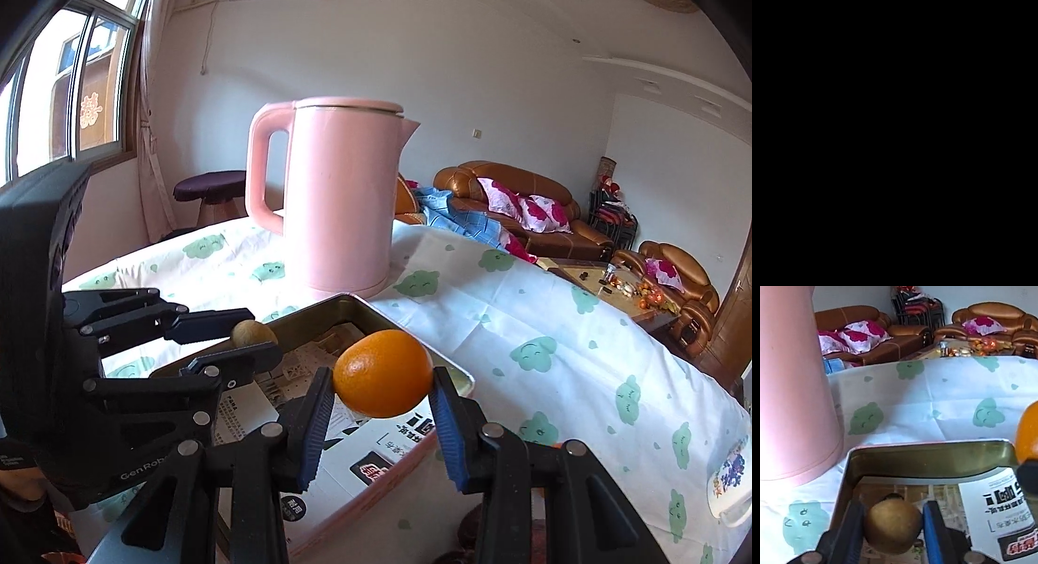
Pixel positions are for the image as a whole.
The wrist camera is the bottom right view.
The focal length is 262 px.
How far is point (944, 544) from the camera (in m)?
0.085
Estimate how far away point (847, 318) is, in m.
2.890
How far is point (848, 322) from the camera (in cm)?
286.4
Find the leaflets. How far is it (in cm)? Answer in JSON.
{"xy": [1008, 514], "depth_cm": 20.0}
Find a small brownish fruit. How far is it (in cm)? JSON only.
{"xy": [893, 526], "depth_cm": 10.5}
